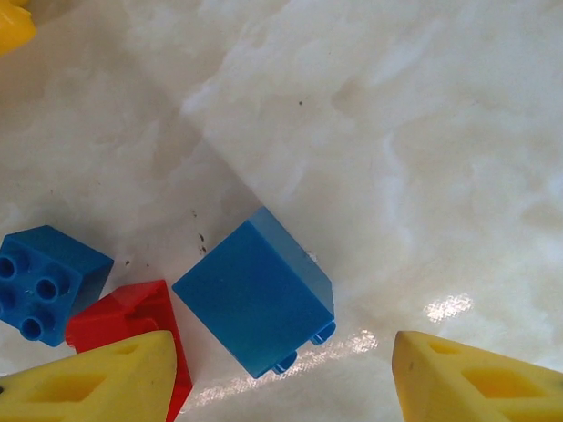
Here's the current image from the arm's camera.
Tell me the distance between point (552, 97) and point (322, 94). Measure in mm. Reply in plain English. Answer: It comes to 75 millimetres.
Would you say the table at pixel (401, 128) lies more than 66 millimetres from where the camera is? Return a boolean. Answer: True
What's the depth to the tipped blue brick at pixel (255, 305), in mm? Reply in plain English. Answer: About 104 millimetres from the camera.
how far away is point (515, 361) from the camera in this shot
Measure in mm. Reply in plain English. Answer: Around 72 millimetres.
For this image, determine the depth of point (189, 45). Measure in mm. Reply in plain English. Answer: The depth is 126 millimetres.
how far away is point (322, 94) from the camera in this shot
Measure in mm. Reply in plain English. Answer: The depth is 124 millimetres.
